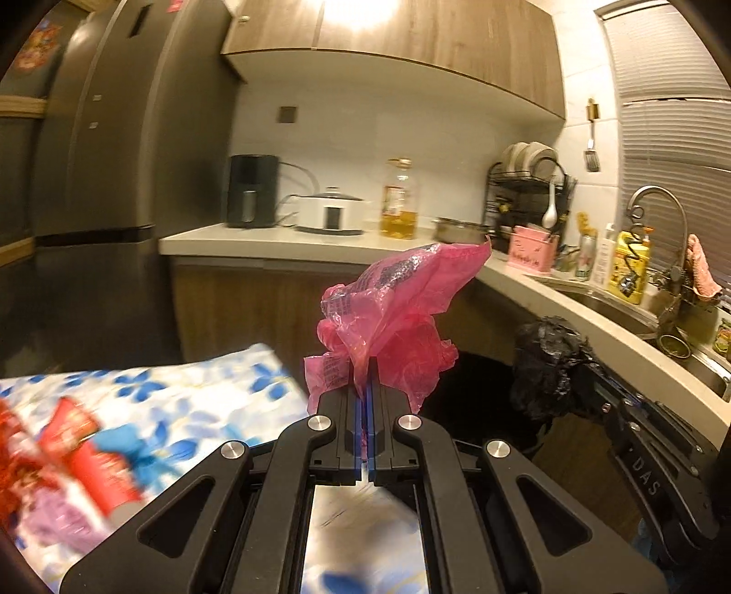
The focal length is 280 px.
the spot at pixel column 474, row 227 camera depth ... 111.6 centimeters
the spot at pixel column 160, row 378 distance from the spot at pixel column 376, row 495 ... 37.4 centimeters
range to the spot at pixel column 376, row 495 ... 25.1 centimeters
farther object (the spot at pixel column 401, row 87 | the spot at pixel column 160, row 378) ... the spot at pixel column 401, row 87
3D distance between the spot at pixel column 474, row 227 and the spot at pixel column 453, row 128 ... 56.9 centimeters
